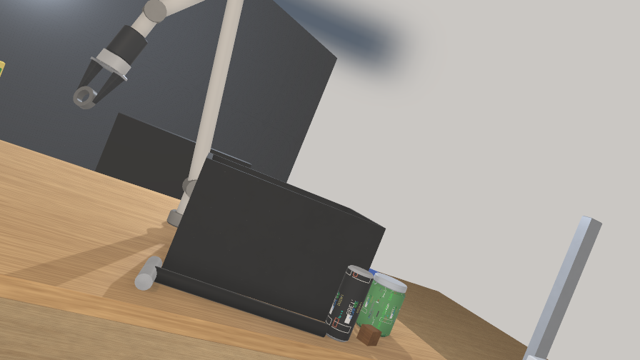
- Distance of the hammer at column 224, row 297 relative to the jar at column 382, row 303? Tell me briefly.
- 356 millimeters
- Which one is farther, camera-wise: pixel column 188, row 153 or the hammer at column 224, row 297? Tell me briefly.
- Looks like pixel column 188, row 153.
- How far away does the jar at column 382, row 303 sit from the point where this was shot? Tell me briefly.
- Depth: 989 millimeters.
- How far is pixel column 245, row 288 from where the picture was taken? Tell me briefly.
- It's roughly 903 millimeters from the lens.
